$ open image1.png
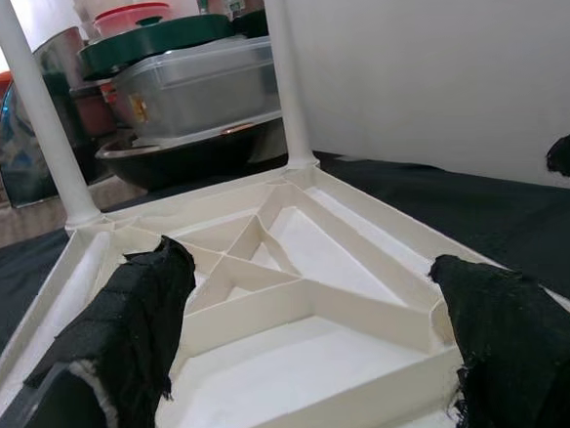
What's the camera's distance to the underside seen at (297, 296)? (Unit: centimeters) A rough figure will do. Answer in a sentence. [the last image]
That's 26 cm.

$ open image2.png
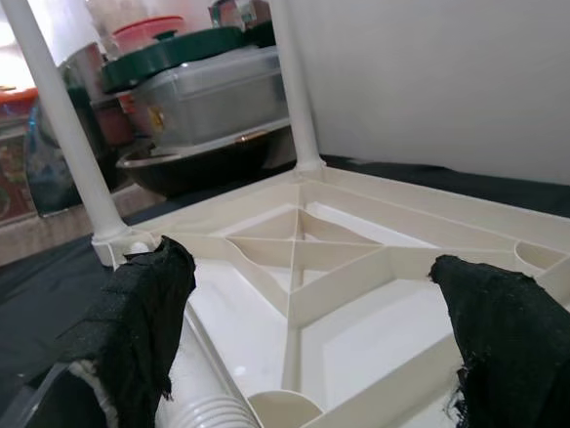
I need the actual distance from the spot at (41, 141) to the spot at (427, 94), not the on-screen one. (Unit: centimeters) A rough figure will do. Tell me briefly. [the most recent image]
roughly 81 cm

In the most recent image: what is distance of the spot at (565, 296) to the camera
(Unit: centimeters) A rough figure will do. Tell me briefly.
24 cm, roughly.

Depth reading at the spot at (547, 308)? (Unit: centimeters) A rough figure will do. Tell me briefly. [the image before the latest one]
Estimated at 7 cm.

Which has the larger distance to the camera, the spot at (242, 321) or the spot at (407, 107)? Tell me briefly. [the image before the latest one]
The spot at (407, 107), by depth.

